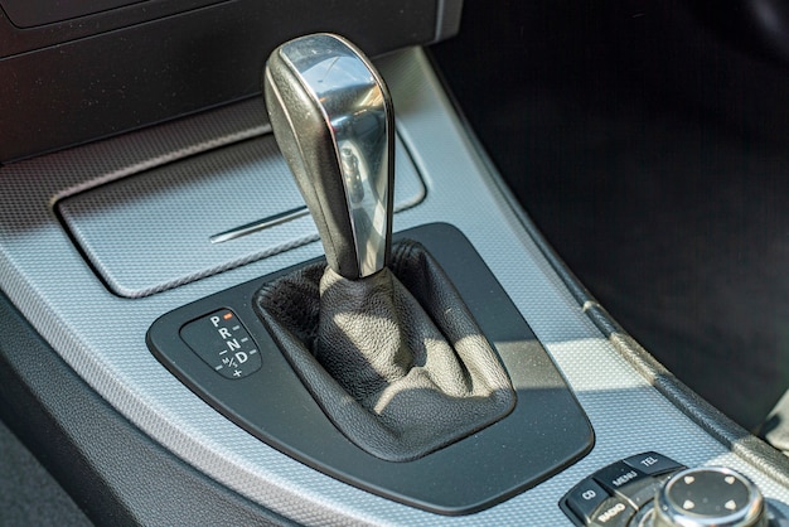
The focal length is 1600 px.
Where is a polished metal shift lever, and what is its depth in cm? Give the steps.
Position in the image: (337, 145)
Endpoints: (309, 37), (369, 274)
Size in the image = sqrt((369 - 309)**2 + (274 - 37)**2) = 244 px
Real size ~ 10.5 cm
Distance = focal length * real size / size in the image = 1600 * 10.5 / 244 = 68.9 cm
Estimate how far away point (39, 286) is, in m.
0.79
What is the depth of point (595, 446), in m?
0.74
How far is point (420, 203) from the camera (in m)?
0.86
